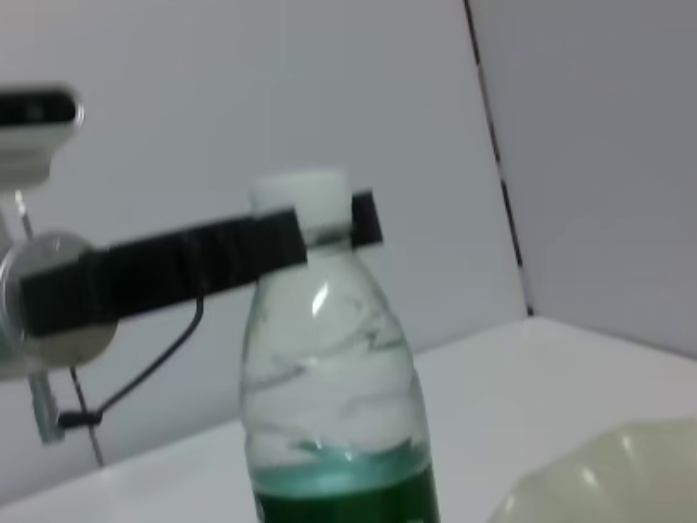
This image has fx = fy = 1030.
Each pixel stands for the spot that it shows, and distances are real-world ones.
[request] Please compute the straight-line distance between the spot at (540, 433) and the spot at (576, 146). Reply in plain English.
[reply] distance from the spot at (540, 433) to the spot at (576, 146) is roughly 246 millimetres
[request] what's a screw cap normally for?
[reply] sealing a container
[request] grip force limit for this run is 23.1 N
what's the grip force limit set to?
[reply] The grip force limit is 23.1 N.
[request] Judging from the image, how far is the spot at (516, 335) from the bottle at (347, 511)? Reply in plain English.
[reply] The spot at (516, 335) and the bottle at (347, 511) sit about 613 millimetres from each other.
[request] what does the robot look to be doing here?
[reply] It seems to be gripping a bottle by the neck, just under the cap.
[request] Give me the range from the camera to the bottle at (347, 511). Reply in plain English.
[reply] The bottle at (347, 511) is at a depth of 315 millimetres.
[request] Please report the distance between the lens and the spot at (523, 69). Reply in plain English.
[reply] The depth at the spot at (523, 69) is 862 millimetres.
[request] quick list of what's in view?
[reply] bottle, black gripper, cable, pale wavy-edged dish, white surface and panels
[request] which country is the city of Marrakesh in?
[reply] Morocco
